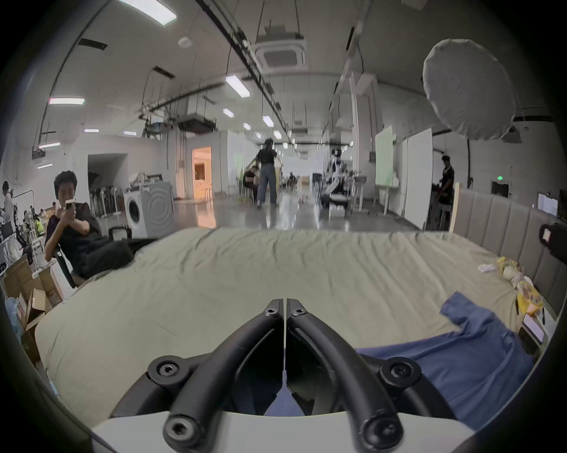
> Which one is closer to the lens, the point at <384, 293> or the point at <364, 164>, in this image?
The point at <384, 293>.
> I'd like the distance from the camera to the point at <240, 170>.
724 cm.
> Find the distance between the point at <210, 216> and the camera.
375 cm.
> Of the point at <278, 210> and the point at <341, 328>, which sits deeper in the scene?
The point at <278, 210>.
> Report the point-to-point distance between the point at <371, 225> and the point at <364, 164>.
341 cm.
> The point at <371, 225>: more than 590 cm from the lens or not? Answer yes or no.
No.
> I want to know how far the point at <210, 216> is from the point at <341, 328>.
394 cm.
